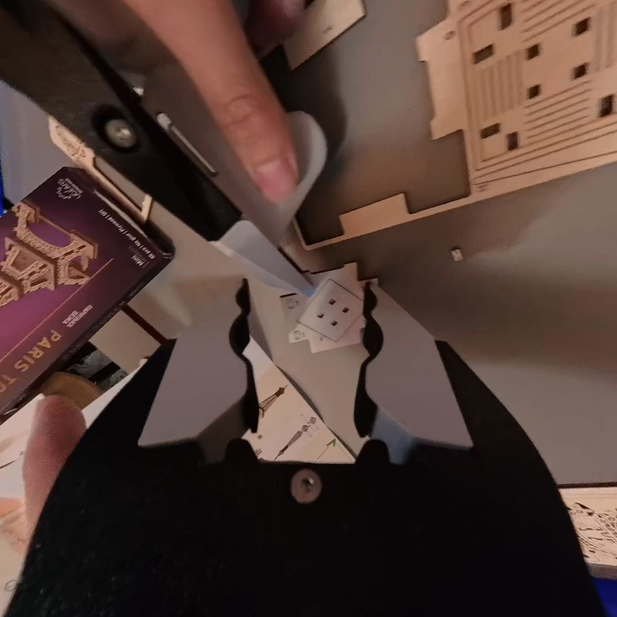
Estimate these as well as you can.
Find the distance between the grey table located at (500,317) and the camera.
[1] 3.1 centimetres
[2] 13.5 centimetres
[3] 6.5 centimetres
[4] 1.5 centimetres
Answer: [2] 13.5 centimetres
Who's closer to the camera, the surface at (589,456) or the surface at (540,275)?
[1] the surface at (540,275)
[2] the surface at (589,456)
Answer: [1] the surface at (540,275)
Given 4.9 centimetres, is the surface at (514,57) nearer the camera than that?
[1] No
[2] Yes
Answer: [1] No
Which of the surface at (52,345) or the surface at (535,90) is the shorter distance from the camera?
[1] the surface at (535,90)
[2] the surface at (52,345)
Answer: [1] the surface at (535,90)
